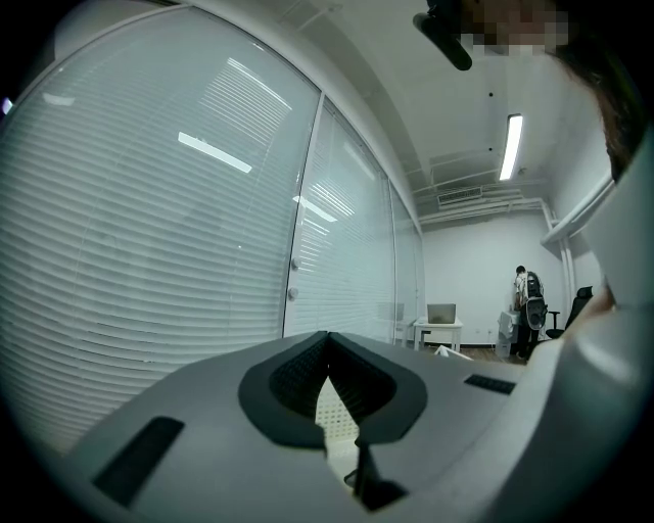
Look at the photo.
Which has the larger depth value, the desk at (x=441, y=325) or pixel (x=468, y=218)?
Pixel (x=468, y=218)
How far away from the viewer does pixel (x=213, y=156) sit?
Approx. 32 cm
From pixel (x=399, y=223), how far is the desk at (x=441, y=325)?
Approx. 131 cm
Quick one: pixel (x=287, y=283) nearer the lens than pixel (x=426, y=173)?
Yes
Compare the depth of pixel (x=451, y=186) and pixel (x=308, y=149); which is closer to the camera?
Pixel (x=308, y=149)
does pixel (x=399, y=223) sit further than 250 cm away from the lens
No
